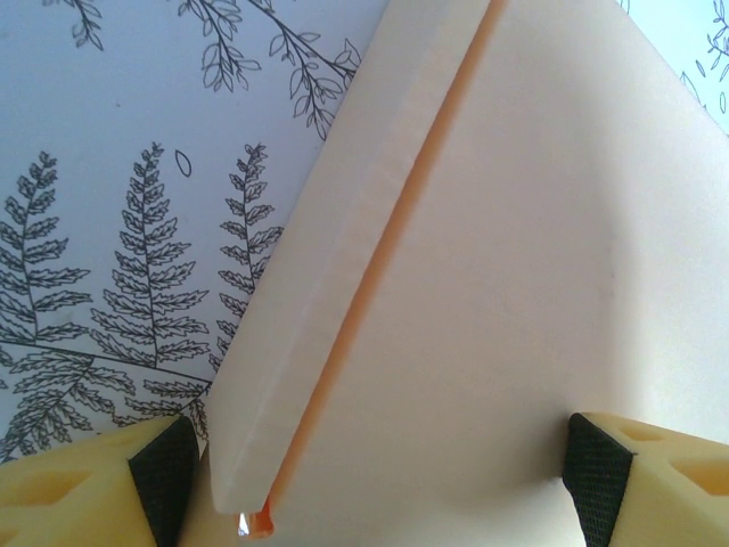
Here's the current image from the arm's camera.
[request] Determine the displacement, expressed in the gripper frame, that brings the fingertips to the paper box at pixel x=490, y=262.
[reply] 2.0cm right, 3.9cm up and 0.4cm forward to reach the paper box at pixel x=490, y=262.
